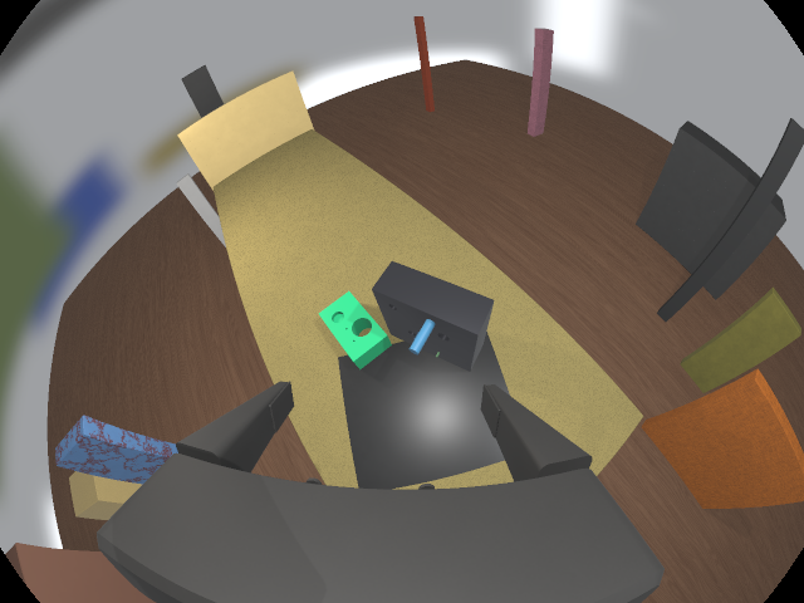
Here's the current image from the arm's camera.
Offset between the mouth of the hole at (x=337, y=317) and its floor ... 1 centimeter
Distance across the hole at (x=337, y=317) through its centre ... 3 centimeters
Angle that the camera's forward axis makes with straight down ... 32 deg
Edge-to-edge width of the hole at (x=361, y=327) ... 4 centimeters
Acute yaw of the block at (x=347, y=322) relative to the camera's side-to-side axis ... 52 deg
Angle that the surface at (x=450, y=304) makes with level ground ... 0 deg
